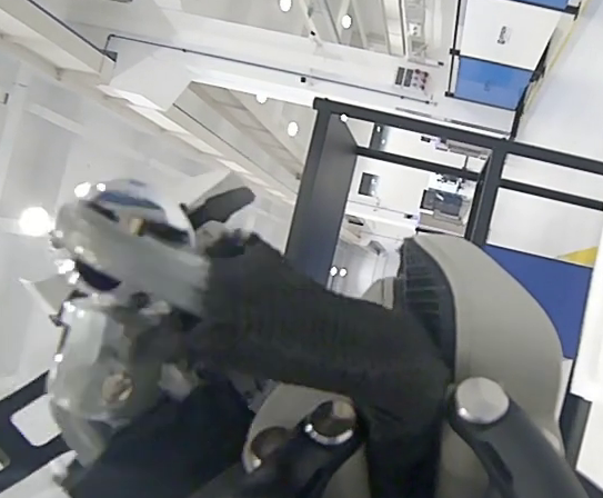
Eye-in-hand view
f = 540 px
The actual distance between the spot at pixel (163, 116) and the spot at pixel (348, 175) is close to 4.29 metres.
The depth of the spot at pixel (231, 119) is 6.34 metres.
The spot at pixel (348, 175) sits 1.21 metres from the camera.
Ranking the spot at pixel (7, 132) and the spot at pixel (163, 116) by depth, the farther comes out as the spot at pixel (163, 116).
